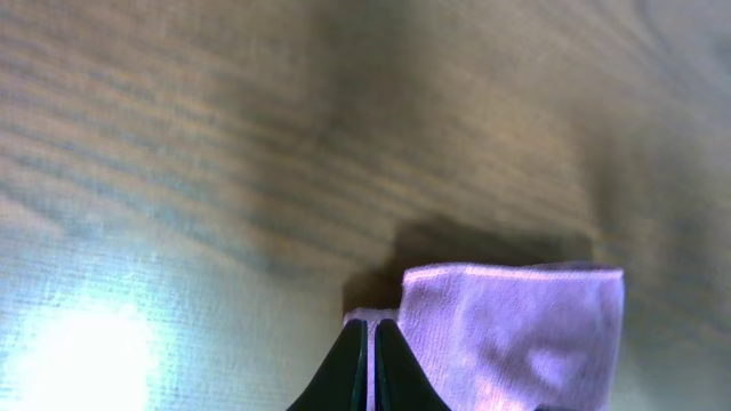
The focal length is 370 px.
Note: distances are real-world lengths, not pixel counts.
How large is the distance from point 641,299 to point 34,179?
1.254ft

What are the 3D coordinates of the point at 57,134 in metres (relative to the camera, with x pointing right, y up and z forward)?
(-0.127, 0.030, 0.150)

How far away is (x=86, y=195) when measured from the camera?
0.506 feet

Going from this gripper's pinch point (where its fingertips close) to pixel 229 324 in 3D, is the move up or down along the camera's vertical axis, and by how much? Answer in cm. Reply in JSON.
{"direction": "down", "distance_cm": 2.3}

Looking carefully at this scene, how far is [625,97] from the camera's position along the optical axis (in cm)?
27.3

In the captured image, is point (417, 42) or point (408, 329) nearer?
point (408, 329)

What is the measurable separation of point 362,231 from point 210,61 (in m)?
0.11

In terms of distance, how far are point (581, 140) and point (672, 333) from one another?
0.608ft

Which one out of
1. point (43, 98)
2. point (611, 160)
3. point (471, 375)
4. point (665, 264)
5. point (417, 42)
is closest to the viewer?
point (43, 98)

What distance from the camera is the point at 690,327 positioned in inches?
12.16

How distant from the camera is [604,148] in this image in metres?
0.27

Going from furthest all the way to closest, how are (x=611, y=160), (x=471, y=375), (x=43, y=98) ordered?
1. (x=611, y=160)
2. (x=471, y=375)
3. (x=43, y=98)

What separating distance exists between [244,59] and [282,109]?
0.03 metres

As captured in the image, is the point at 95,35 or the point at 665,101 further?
the point at 665,101

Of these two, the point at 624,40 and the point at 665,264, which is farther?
the point at 665,264

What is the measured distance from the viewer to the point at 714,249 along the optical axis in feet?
1.04

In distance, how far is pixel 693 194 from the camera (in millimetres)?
306

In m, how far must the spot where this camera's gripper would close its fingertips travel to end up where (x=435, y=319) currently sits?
0.09

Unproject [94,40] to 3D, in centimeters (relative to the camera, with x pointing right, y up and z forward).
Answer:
(-11.5, 7.0, 15.4)

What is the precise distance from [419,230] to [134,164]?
0.14 m

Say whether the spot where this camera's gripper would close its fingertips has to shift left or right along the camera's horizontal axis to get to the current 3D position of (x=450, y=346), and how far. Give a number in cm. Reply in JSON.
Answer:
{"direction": "right", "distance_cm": 4.1}

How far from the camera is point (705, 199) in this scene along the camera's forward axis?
1.022 ft

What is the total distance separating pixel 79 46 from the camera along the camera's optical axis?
0.15 metres

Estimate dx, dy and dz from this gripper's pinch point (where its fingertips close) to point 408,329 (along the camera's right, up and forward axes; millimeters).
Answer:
(20, -23, 76)

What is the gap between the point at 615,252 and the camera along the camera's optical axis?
0.895 feet

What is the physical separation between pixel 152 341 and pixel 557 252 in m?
0.24

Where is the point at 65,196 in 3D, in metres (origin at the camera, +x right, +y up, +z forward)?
(-0.125, 0.004, 0.152)
